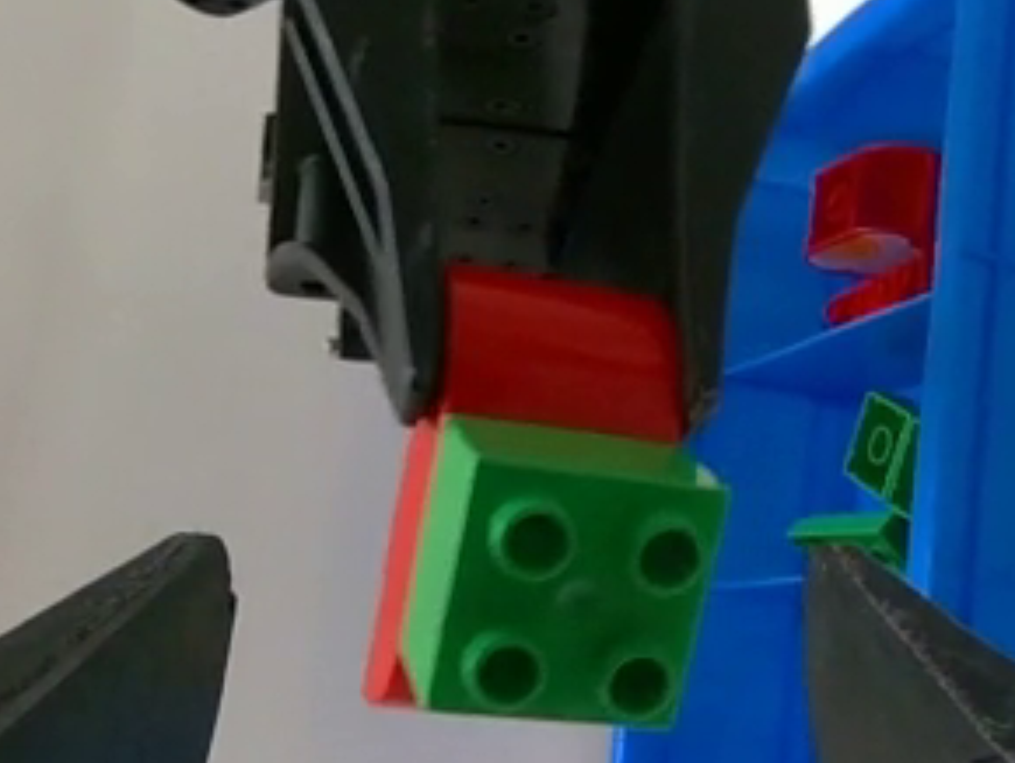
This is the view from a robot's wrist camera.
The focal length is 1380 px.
Suppose you stand behind the camera facing the same way. Which shoulder, left or right, is the red lego seen at (x=876, y=197) closer to?
Right.
Would it be false to say the red lego seen at (x=876, y=197) is to the left of the green brick seen at (x=565, y=561) from the camera's view?
Yes.
If the photo were rotated 90 degrees clockwise, which would be further right: the red lego seen at (x=876, y=197) or the green brick seen at (x=565, y=561)?
The red lego.
